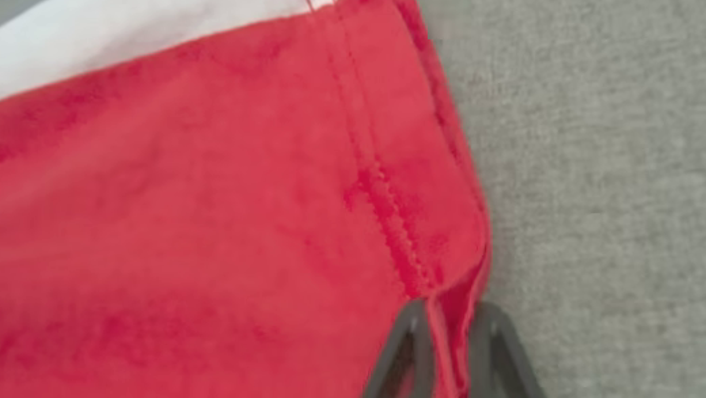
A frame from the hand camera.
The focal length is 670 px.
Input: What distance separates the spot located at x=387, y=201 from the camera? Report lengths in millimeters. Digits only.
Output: 114
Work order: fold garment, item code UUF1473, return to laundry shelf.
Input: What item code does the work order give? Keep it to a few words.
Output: UUF1473
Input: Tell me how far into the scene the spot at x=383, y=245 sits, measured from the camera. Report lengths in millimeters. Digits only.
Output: 110
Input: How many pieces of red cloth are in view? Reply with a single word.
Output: One
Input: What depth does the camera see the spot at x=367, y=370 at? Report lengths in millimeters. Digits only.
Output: 97
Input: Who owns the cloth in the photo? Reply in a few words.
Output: Can't tell from the photo
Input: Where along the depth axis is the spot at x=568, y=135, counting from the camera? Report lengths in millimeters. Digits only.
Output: 118
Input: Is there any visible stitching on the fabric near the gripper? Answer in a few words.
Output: Yes, there is
